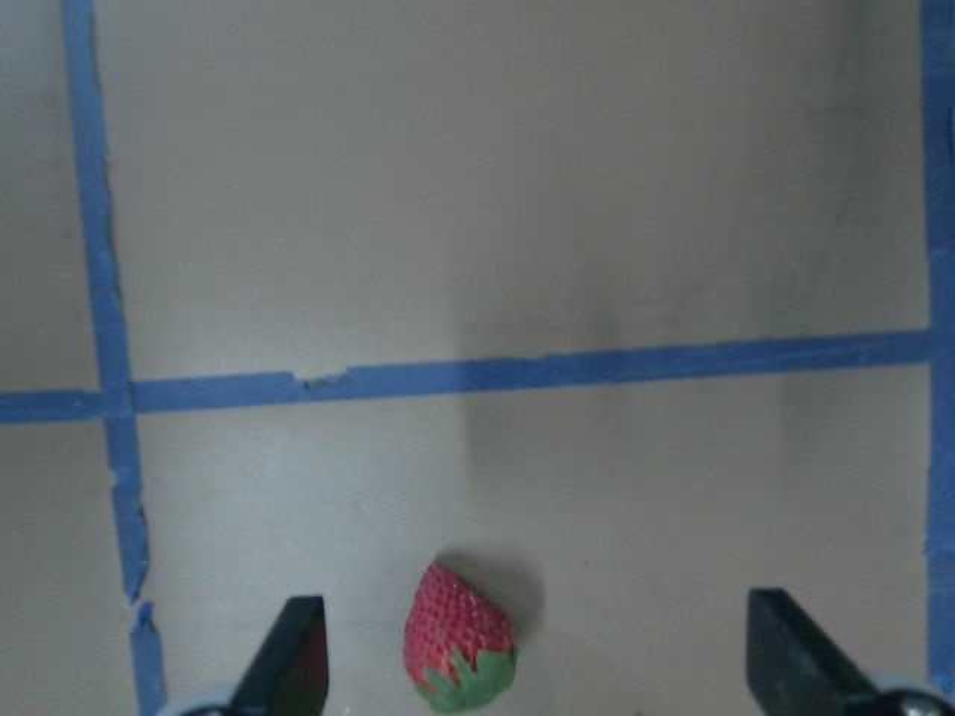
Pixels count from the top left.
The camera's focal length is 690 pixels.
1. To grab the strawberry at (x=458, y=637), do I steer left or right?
To bring the tool in line with the strawberry at (x=458, y=637), nudge it left.
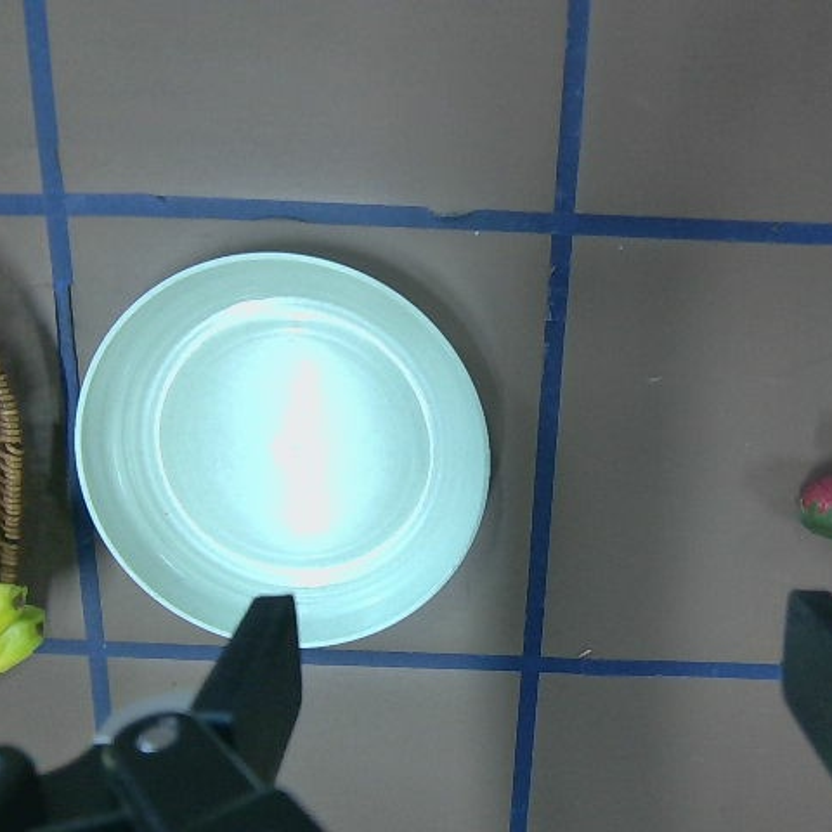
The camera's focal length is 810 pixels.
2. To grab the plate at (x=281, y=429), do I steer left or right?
To bring the tool in line with the plate at (x=281, y=429), nudge it left.
